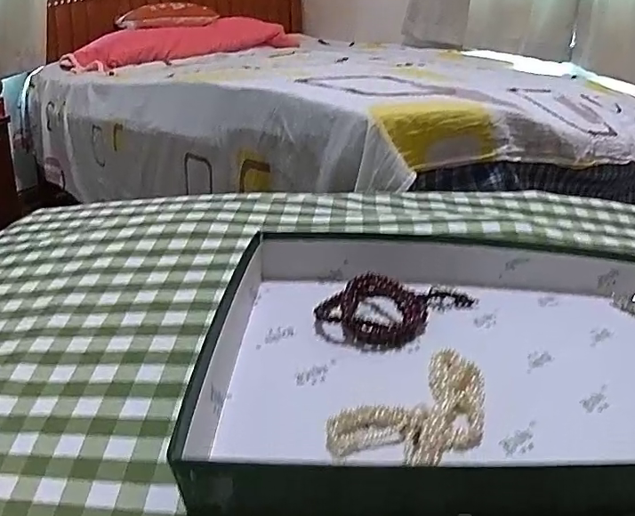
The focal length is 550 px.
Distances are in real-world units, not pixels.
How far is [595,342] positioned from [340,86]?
0.64 m

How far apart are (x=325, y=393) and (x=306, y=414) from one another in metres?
0.02

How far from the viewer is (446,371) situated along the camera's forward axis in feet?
0.89

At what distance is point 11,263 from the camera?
0.45 metres

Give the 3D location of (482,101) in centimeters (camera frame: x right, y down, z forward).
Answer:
(24.8, -26.0, 82.7)

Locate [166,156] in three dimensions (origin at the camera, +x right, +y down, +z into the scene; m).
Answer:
(-0.298, -0.210, 1.043)

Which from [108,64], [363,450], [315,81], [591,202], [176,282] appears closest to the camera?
[363,450]

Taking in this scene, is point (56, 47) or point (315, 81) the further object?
point (56, 47)

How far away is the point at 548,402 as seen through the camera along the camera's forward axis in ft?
0.84

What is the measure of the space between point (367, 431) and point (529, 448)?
7.6 cm

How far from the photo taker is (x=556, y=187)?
928 millimetres

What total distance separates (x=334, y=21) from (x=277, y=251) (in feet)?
8.71

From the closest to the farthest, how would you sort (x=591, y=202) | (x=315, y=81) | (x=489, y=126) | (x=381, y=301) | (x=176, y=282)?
(x=381, y=301)
(x=176, y=282)
(x=591, y=202)
(x=489, y=126)
(x=315, y=81)

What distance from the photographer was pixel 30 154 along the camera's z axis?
2191mm

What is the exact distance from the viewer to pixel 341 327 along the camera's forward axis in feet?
1.05

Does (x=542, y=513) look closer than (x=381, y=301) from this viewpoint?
Yes

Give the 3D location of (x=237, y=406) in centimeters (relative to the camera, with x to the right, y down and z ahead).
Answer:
(-4.0, 7.0, 25.9)

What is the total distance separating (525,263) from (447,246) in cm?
5.7

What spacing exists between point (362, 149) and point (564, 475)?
1.712 ft

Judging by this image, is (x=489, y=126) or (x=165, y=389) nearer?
(x=165, y=389)

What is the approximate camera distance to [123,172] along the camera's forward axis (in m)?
1.25

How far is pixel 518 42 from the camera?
6.088 feet

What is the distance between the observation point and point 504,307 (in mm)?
344
